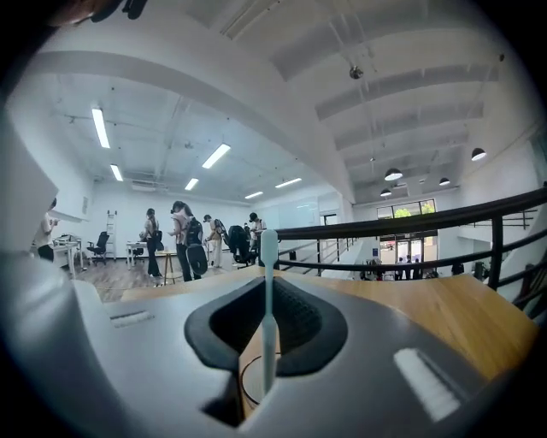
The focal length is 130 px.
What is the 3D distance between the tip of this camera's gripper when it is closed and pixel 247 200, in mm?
6981

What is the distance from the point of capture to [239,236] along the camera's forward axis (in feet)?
8.41

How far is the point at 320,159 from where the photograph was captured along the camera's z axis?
7.497ft

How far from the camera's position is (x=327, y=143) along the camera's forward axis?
111.59 inches

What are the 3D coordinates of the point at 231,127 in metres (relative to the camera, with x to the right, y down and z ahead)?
(-0.975, -2.077, 2.634)

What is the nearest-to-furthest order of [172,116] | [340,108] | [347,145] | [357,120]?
[172,116] < [340,108] < [357,120] < [347,145]

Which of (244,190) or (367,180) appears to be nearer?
(367,180)

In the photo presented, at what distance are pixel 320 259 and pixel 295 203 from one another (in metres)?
3.79

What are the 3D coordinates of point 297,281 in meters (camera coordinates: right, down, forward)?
(0.119, 0.311, 0.561)

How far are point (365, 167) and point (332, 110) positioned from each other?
2.96 meters

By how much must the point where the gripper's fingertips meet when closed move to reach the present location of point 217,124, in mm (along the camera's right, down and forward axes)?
(-1238, -2123, 2334)

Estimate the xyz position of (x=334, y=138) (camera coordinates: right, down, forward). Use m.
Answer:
(1.815, -2.263, 3.224)

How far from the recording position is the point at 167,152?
2797 mm

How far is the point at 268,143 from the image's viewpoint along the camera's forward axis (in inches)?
133.70

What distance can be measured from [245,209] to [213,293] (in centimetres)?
656.7

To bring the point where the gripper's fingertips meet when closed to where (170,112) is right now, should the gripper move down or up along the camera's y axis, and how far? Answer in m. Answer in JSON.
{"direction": "up", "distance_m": 2.028}

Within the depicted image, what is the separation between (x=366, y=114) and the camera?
85.49 inches

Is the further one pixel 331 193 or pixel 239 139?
pixel 331 193

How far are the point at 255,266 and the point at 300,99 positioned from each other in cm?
271.7

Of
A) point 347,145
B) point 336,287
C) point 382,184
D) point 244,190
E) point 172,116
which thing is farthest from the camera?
point 244,190

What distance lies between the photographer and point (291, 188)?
18.405 feet

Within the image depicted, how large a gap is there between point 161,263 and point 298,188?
6277mm

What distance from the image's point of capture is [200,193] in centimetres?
540.8

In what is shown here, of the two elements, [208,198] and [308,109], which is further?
[208,198]

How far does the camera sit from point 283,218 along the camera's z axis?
5.59m

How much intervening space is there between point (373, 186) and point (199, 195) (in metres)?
7.76

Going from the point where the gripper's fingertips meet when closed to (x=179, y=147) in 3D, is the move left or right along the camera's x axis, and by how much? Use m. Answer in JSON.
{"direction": "left", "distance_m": 2.558}
